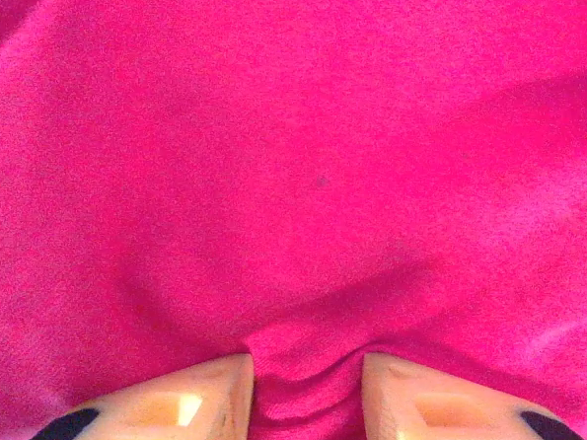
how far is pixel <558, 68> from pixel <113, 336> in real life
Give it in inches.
around 4.0 in
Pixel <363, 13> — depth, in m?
around 0.069 m
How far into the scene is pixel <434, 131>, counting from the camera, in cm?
around 7.6 cm
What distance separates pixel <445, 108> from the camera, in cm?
around 7.5 cm
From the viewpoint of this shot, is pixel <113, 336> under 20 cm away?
yes
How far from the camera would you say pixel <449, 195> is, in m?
around 0.077 m
